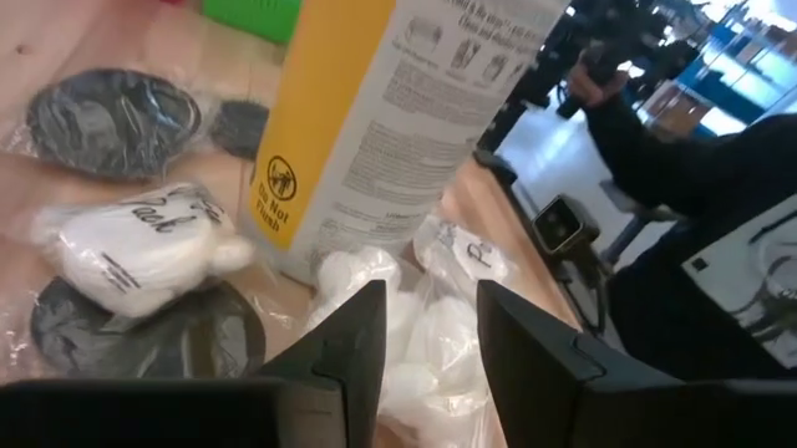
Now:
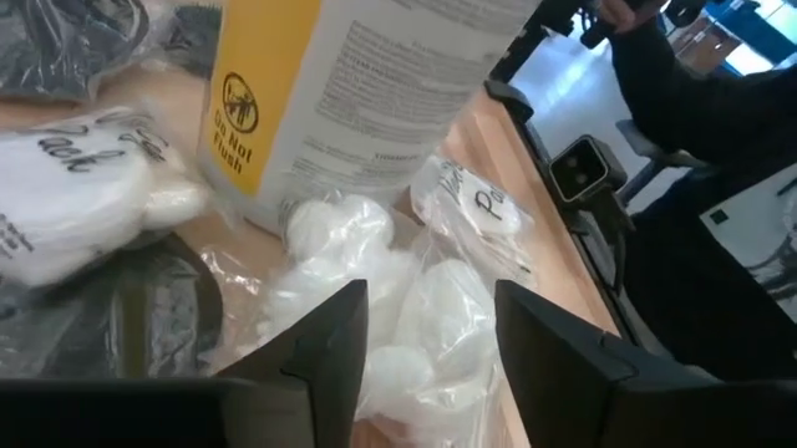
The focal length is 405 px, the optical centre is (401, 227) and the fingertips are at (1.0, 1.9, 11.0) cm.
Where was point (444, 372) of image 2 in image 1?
[446, 383]
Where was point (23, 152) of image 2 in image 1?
[123, 218]
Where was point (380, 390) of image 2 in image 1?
[395, 398]
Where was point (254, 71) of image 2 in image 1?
[294, 155]
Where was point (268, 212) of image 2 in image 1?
[300, 262]
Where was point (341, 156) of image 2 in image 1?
[360, 216]
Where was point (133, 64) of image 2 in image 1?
[190, 148]
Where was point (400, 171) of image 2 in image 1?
[405, 227]
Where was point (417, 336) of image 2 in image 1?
[424, 355]
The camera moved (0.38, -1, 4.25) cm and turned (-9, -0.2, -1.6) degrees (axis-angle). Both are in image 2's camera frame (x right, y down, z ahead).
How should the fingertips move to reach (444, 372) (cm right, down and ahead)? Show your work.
In image 1: (446, 383)
Lens distortion: small
Without the rotation = (446, 383) rotated by (9, 0.2, 1.6) degrees = (442, 315)
Disparity in y = 315 - 372 = -57 px
Pixels from centre = 315 - 227 = 88 px
Depth = (focal length * move down - pixels from centre * move ahead) / disparity = (405 * (-1) - 88 * 4.25) / (-57) = (-405 - 374) / (-57) = -779 / (-57) = 13.7 cm
Right of the camera = (x - centre x) * depth / focal length = (444 - 401) * 13.7 / 405 = 1.5 cm
Down from the camera = (y - centre y) * depth / focal length = (372 - 227) * 13.7 / 405 = 4.9 cm
From the fingertips = (right, down, depth) - fingertips = (1.5, 4.9, 13.7) - (1.0, 1.9, 11.0) = (0.5, 3.0, 2.7) cm
Would the fingertips close on that exact spot? no
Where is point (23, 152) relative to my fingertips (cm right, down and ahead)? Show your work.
In image 1: (123, 218)
Lens distortion: small
Without the rotation = (123, 218) rotated by (9, 0.2, 1.6) degrees = (121, 146)
Disparity in x = 121 - 23 = 98 px
Pixels from centre = 121 - 401 = -280 px
Depth = (focal length * move right - pixels from centre * move ahead) / disparity = (405 * 0.38 - (-280) * 4.25) / 98 = (153.9 - (-1190)) / 98 = 1343.9 / 98 = 13.7 cm
Right of the camera ≈ -13.0 cm
Down from the camera ≈ -2.6 cm
From the fingertips = (right, down, depth) - fingertips = (-13.0, -2.6, 13.7) - (1.0, 1.9, 11.0) = (-14.0, -4.5, 2.7) cm
Would the fingertips close on that exact spot? no
